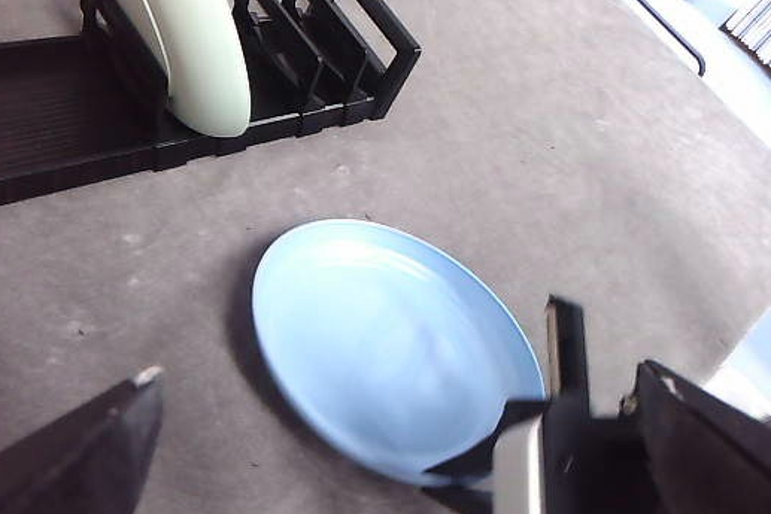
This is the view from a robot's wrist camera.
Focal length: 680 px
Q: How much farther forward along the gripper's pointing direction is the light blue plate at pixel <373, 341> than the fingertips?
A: around 28.5 cm
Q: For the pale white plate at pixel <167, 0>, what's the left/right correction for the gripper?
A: left 11.8 cm
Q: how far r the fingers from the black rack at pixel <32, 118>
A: around 40.0 cm
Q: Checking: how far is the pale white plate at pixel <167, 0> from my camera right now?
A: around 34.1 cm
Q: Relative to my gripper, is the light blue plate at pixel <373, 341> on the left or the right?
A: left
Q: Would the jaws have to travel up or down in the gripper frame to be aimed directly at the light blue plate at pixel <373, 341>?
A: down
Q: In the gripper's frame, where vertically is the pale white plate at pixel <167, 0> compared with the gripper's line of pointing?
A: up 5.6 cm
